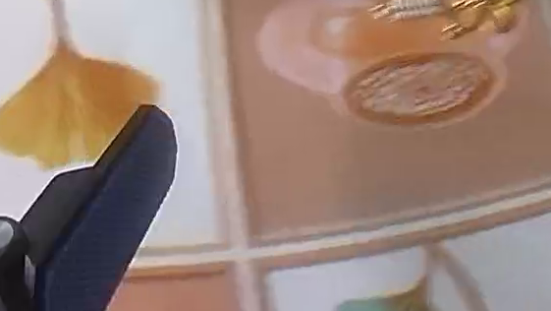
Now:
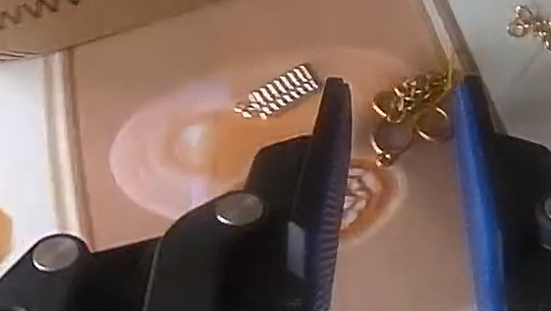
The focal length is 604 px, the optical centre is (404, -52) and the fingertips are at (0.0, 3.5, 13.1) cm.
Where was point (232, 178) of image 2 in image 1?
[369, 60]
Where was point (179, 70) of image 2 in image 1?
out of view
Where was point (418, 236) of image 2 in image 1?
[512, 116]
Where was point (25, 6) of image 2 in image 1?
out of view
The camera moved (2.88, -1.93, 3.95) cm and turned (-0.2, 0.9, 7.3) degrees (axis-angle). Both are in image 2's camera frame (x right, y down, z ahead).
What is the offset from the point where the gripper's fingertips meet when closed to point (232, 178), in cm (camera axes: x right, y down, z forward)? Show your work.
In image 1: (369, 60)
Lens distortion: too large to triangulate
Depth by eye ≈ 12.1 cm
Right of the camera ≈ -3.7 cm
Down from the camera ≈ 5.0 cm
Offset = (right, down, depth) - fingertips = (-3.7, 5.0, 12.1) - (0.0, 3.5, 13.1) = (-3.7, 1.5, -1.0) cm
Would the fingertips close on that exact spot? maybe
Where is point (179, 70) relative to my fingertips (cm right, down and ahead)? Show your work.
In image 1: out of view, so can't triangulate
Depth by eye ≈ 13.5 cm
Right of the camera ≈ -5.4 cm
Down from the camera ≈ 2.9 cm
Offset = (right, down, depth) - fingertips = (-5.4, 2.9, 13.5) - (0.0, 3.5, 13.1) = (-5.4, -0.6, 0.4) cm
Would the fingertips close on that exact spot? no
